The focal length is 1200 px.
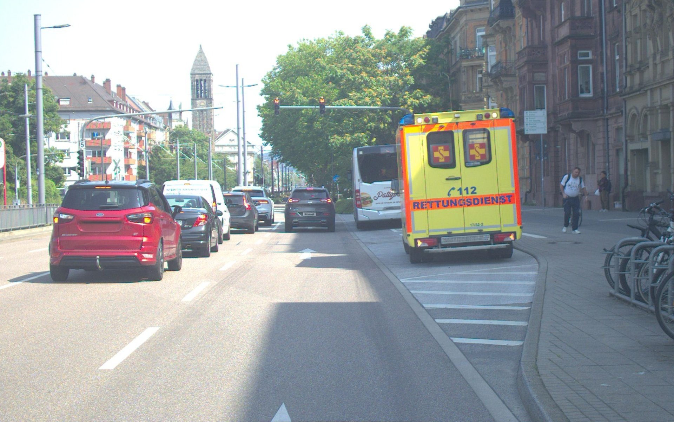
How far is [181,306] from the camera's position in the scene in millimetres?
15308

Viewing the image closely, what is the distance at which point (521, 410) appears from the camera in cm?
839

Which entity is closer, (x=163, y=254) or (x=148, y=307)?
(x=148, y=307)

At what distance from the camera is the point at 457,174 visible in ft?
71.5

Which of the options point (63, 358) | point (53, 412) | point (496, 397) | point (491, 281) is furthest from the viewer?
point (491, 281)

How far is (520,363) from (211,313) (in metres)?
5.18

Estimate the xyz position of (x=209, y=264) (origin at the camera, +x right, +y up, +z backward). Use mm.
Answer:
(-2487, -1132, -23924)

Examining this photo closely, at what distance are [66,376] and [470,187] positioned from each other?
13.1 metres

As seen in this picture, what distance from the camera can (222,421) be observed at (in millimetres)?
7957

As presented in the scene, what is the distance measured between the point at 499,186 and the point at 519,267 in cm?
180

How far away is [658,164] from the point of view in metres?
45.1

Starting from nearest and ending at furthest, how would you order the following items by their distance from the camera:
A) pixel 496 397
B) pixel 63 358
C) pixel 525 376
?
pixel 496 397, pixel 525 376, pixel 63 358

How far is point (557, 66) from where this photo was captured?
64.9m

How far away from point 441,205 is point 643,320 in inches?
389

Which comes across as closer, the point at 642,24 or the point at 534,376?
the point at 534,376

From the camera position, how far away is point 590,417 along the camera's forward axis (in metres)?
7.40

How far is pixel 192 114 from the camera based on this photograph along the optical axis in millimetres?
60319

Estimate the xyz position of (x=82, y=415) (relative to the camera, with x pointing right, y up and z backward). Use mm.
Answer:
(-1692, -1390, -8072)

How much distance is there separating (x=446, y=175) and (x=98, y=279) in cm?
653

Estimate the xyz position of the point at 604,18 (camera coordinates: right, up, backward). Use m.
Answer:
(12.08, 8.38, -53.86)

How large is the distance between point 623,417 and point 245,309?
8.25m

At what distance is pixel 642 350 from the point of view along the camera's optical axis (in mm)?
10019

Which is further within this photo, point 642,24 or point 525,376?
point 642,24
